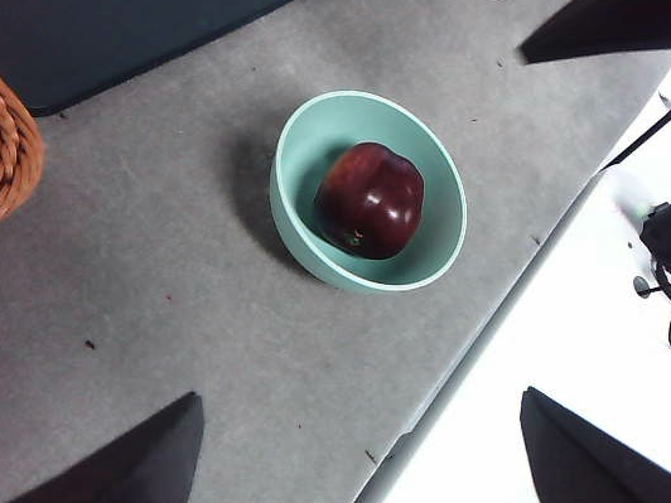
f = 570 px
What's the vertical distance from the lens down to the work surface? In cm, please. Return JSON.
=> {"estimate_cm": 29.7}
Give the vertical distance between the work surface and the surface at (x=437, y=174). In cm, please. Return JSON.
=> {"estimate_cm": 4.3}
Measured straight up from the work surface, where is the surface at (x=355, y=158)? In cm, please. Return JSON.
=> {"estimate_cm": 4.7}
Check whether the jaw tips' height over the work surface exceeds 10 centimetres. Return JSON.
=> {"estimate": true}
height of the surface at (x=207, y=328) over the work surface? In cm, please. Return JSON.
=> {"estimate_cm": 0.0}
